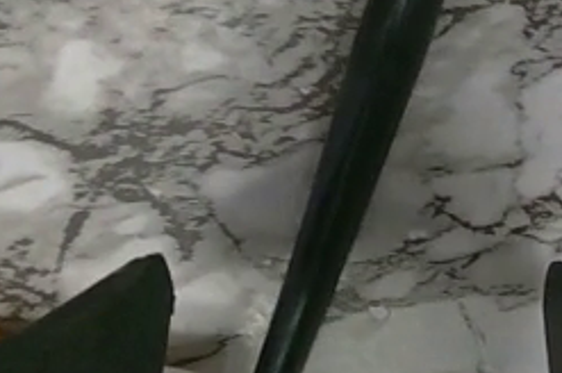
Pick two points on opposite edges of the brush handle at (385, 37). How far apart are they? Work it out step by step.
Physical span ≈ 1.2 cm
Edge pixels: (360, 29), (427, 51)
Span in the image = √((427 − 360)² + (51 − 29)²) = 71 px
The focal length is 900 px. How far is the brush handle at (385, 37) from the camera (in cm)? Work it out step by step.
Depth = focal length × physical span / span in the image = 900 × 1.2 / 71 = 15.2 cm
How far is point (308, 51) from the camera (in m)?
0.154
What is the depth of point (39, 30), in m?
0.160
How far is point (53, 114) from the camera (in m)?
0.164
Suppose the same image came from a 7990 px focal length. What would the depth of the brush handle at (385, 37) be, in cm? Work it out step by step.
Depth = focal length × physical span / span in the image = 7990 × 1.2 / 71 = 135.0 cm
